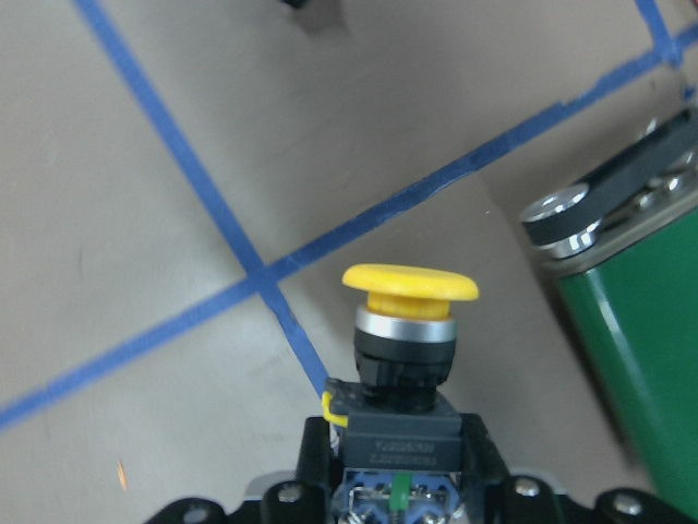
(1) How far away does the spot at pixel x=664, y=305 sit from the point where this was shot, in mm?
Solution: 199 mm
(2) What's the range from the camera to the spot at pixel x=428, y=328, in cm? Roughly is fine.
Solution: 13 cm
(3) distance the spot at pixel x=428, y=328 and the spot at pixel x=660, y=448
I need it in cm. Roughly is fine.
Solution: 14 cm
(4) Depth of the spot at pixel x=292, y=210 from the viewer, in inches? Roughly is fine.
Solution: 10 in
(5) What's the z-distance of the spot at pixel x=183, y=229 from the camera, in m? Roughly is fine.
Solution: 0.25 m
